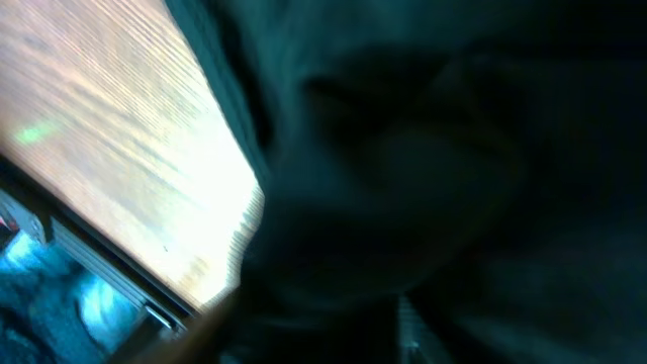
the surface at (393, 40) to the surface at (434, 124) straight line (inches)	1.3
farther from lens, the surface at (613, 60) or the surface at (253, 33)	surface at (253, 33)
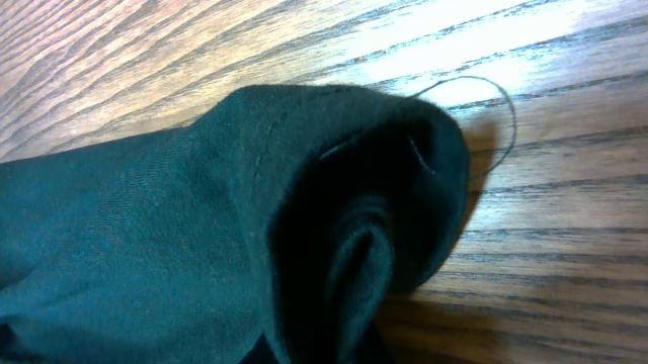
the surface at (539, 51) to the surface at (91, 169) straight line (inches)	7.6
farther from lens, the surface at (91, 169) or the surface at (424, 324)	surface at (91, 169)
